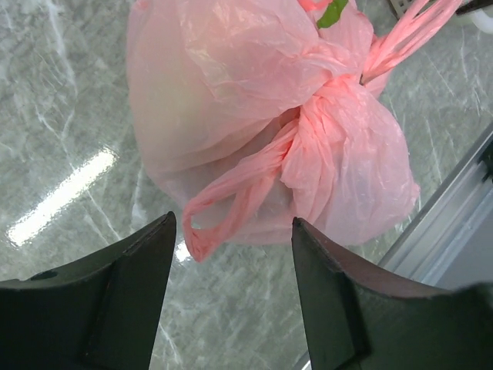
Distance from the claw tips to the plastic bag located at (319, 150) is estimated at 0.08 m.
